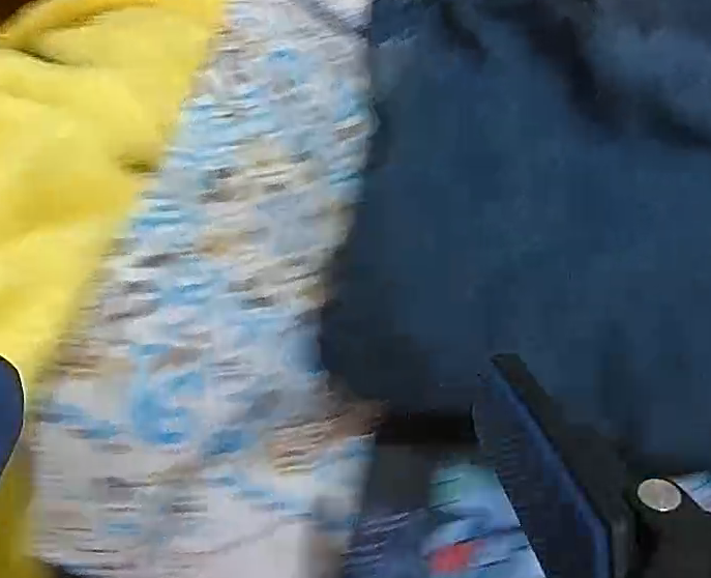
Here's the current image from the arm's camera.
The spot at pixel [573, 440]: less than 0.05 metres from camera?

No.

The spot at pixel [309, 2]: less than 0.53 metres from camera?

Yes.

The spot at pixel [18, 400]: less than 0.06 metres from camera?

No.

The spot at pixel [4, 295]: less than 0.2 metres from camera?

Yes.

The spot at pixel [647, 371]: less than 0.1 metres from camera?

No.

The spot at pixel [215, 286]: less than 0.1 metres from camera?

No.

